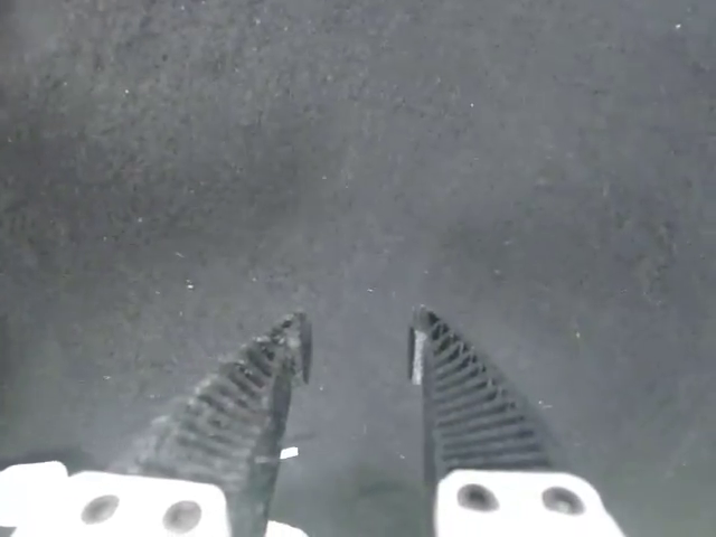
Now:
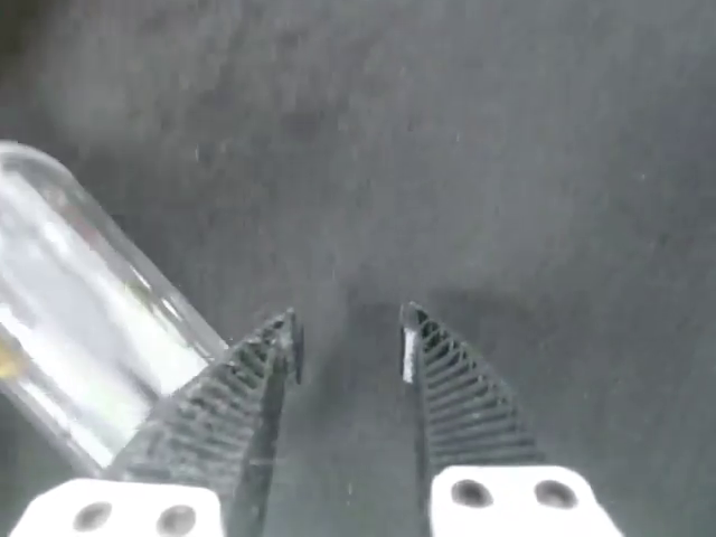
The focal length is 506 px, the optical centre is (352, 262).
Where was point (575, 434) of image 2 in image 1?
[414, 300]
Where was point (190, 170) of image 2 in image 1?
[116, 103]
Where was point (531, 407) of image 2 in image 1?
[383, 282]
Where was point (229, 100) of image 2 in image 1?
[143, 45]
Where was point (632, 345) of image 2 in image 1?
[455, 235]
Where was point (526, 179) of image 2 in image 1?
[377, 111]
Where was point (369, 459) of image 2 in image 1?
[266, 321]
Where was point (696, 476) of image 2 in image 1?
[502, 329]
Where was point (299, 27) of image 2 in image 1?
out of view
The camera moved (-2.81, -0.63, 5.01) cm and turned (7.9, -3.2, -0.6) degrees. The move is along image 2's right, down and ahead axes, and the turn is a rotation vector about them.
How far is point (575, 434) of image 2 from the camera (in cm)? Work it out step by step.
Same point in image 1: (414, 300)
Lens distortion: small
With the camera's turn undone = (414, 300) rotated by (-7.9, 3.2, 0.6) degrees = (444, 373)
Shift in x = 444 - 575 = -131 px
Pixels from centre = 444 - 352 = 92 px
Depth = (focal length * move right - pixels from centre * move ahead) / shift = (506 * (-2.81) - 92 * 5.01) / (-131) = (-1421.86 - 460.92) / (-131) = -1882.78 / (-131) = 14.4 cm
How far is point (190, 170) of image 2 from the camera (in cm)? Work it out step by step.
Same point in image 1: (116, 103)
Lens distortion: small
With the camera's turn undone = (116, 103) rotated by (-7.9, 3.2, 0.6) degrees = (158, 178)
Shift in x = 158 - 190 = -32 px
Pixels from centre = 158 - 352 = -194 px
Depth = (focal length * move right - pixels from centre * move ahead) / shift = (506 * (-2.81) - (-194) * 5.01) / (-32) = (-1421.86 - (-971.94)) / (-32) = -449.92 / (-32) = 14.1 cm
